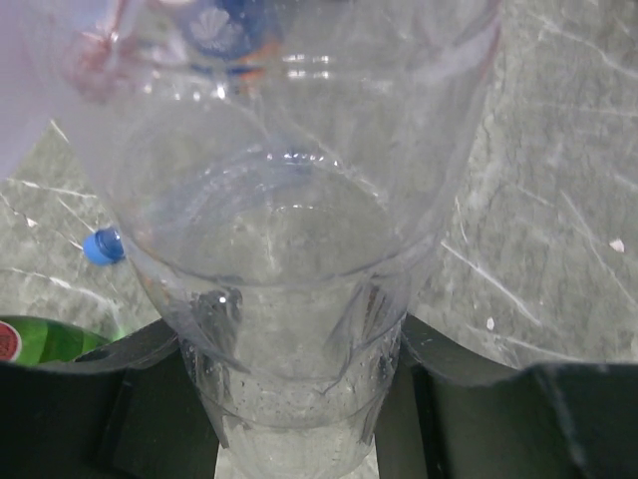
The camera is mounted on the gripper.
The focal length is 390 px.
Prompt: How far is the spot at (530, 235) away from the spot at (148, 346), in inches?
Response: 11.5 in

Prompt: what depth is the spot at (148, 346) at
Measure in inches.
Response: 3.2 in

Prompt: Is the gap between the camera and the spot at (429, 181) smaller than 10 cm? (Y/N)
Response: N

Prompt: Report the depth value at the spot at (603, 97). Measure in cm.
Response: 32.2 cm

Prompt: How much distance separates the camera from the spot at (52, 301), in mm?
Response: 390 mm

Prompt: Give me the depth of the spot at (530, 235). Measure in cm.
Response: 29.5 cm

